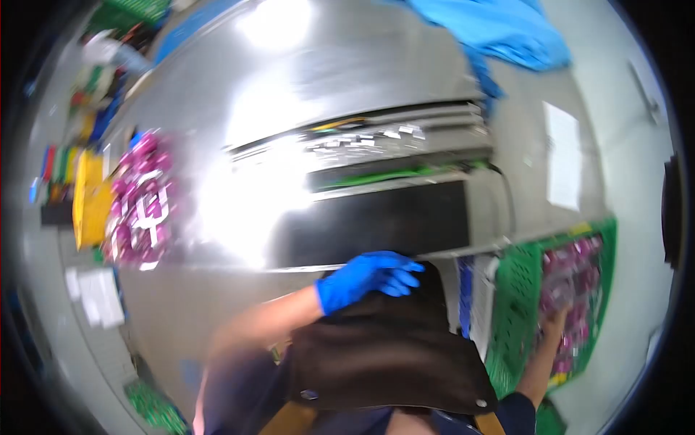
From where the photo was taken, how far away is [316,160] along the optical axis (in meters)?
0.371

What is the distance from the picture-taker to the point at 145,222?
58.1cm

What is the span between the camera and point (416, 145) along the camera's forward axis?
1.053ft

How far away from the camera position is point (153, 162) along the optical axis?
0.590m

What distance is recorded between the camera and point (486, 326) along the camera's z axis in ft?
2.140

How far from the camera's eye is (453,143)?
30.8 cm

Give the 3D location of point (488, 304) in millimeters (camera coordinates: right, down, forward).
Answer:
(560, 347, 651)

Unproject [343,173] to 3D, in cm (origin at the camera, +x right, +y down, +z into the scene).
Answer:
(0.5, -6.5, 37.4)

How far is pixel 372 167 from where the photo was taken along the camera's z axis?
0.356 metres

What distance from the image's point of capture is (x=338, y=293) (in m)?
0.314

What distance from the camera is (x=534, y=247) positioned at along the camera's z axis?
366mm

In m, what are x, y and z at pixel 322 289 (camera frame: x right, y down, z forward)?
(-0.025, 0.112, 0.312)
